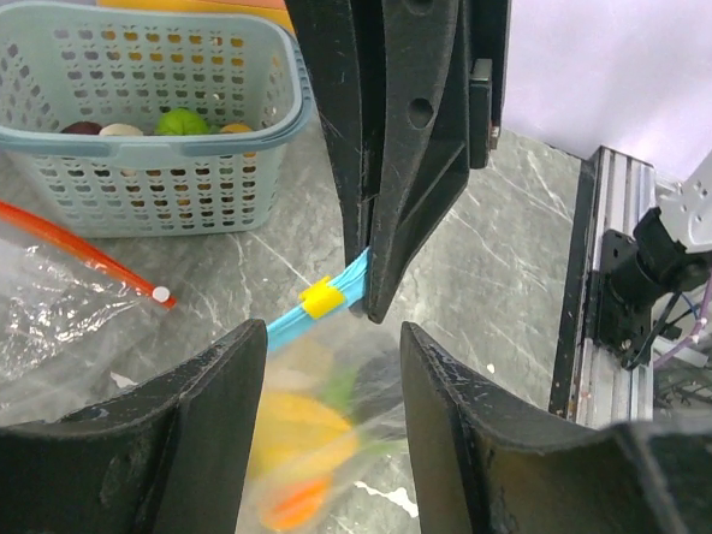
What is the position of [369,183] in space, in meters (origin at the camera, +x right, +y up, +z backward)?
(0.005, 0.030, -0.171)

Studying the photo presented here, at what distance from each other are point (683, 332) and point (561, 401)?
0.750 ft

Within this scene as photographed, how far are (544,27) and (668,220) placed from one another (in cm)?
35.2

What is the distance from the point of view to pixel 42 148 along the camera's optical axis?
1.229 ft

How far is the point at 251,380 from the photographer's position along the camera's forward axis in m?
0.13

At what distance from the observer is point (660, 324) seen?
0.55 metres

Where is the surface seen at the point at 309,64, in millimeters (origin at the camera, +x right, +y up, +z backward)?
(-15, 66, -155)

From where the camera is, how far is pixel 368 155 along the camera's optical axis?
166 millimetres

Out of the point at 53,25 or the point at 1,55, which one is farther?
the point at 53,25

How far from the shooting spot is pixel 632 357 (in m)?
0.56

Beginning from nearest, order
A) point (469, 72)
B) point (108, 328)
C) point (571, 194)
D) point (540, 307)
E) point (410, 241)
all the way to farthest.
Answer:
point (469, 72) → point (410, 241) → point (108, 328) → point (540, 307) → point (571, 194)

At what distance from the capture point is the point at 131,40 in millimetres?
505

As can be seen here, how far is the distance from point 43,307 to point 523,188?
0.64 m

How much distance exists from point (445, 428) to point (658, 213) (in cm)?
56.1

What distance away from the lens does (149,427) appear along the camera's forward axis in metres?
0.07

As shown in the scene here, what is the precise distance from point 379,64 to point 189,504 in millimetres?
137

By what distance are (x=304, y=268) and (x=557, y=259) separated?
34.5cm

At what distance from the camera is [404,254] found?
194 mm

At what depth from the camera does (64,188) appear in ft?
1.43

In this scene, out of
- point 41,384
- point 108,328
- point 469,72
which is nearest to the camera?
point 469,72

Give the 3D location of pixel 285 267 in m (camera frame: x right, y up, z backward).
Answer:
(-0.082, -0.001, -0.551)

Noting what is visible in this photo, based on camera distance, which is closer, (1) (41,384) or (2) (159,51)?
(1) (41,384)
